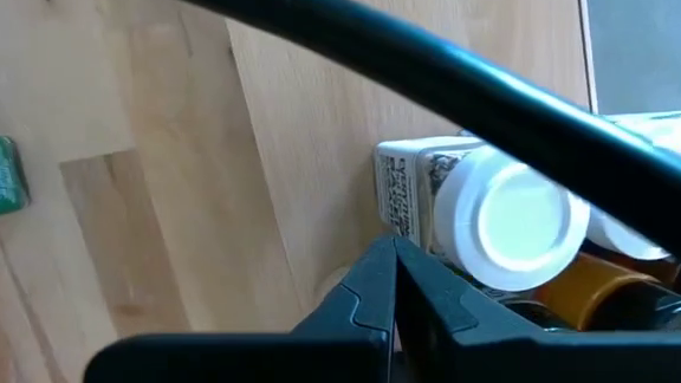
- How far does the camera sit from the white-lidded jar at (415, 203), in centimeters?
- 14.4cm.
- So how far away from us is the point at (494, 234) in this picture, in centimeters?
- 10.5cm.
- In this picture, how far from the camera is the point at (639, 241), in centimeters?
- 11.4cm.
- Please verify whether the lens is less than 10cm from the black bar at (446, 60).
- Yep.
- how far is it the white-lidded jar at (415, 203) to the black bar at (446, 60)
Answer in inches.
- 4.1in.
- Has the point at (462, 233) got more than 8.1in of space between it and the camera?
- Nope.
